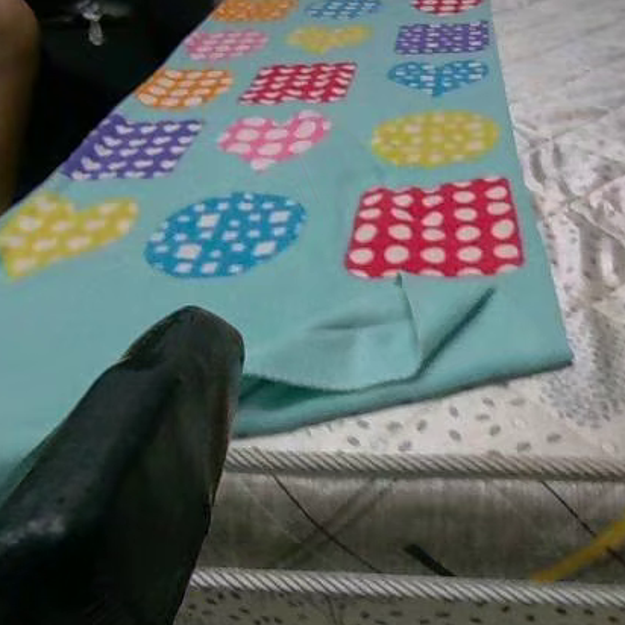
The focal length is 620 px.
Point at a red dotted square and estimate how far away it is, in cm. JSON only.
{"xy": [451, 229], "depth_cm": 51.1}
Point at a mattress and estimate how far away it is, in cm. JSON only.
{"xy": [484, 533], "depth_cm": 32.8}
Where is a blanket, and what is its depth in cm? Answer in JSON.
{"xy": [307, 181], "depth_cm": 59.2}
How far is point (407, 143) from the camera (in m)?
0.64
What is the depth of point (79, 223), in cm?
55.8
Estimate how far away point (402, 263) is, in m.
0.48
